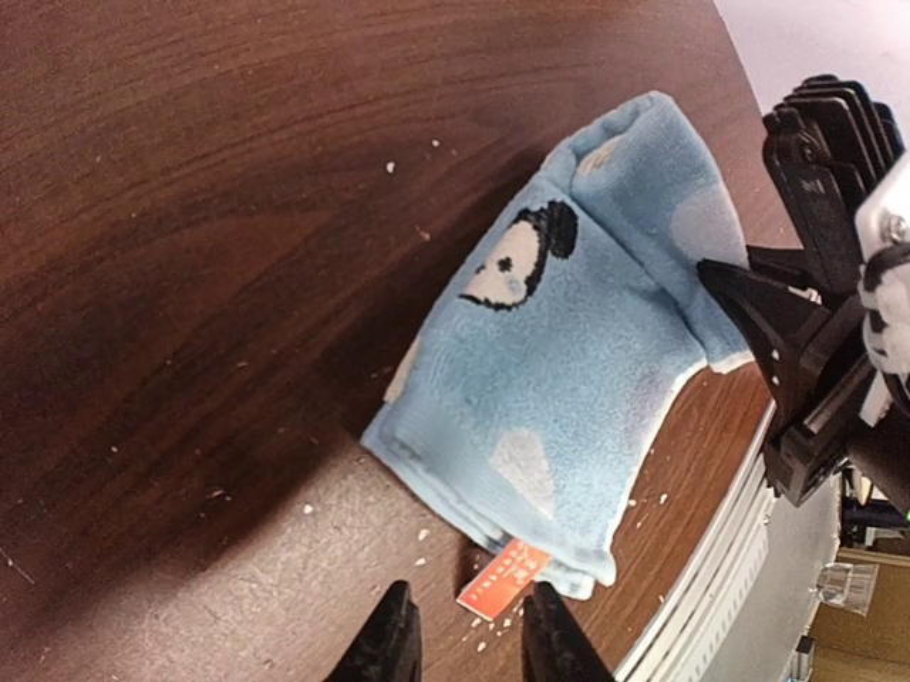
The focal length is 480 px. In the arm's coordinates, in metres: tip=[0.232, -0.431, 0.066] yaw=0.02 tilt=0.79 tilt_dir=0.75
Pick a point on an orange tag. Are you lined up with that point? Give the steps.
Orange tag: pixel (488, 596)
Where the gripper would land if it went straight down: (360, 535)
Error right in the picture ≈ 0.045 m
Error up in the picture ≈ -0.030 m
Picture right, in the arm's axes = (cos(yaw), sin(yaw)) = (cos(0.02), sin(0.02)) = (1.000, 0.020)
Picture up, in the arm's axes = (-sin(yaw), cos(yaw)) = (-0.020, 1.000)
Move = error right × picture right + error up × picture up = 0.045 × (1.000, 0.020) + (-0.030) × (-0.020, 1.000) = (0.046, -0.029) m
Goal = tip + move = (0.232, -0.431) + (0.046, -0.029) = (0.278, -0.460) m
Length of the move = √(0.046² + (-0.029)²) = 0.054 m
Lined up (within 0.02 m)? 0.054 ≥ 0.02, so no
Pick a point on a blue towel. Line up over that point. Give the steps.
Blue towel: pixel (550, 358)
Where the gripper would land if it went straight down: (360, 535)
Error right in the picture ≈ 0.065 m
Error up in the picture ≈ 0.057 m
Picture right, in the arm's axes = (cos(yaw), sin(yaw)) = (cos(0.02), sin(0.02)) = (1.000, 0.020)
Picture up, in the arm's axes = (-sin(yaw), cos(yaw)) = (-0.020, 1.000)
Move = error right × picture right + error up × picture up = 0.065 × (1.000, 0.020) + 0.057 × (-0.020, 1.000) = (0.064, 0.058) m
Goal = tip + move = (0.232, -0.431) + (0.064, 0.058) = (0.296, -0.373) m
Length of the move = √(0.064² + 0.058²) = 0.086 m
Lined up already (within 0.02 m)? 0.086 ≥ 0.02, so no
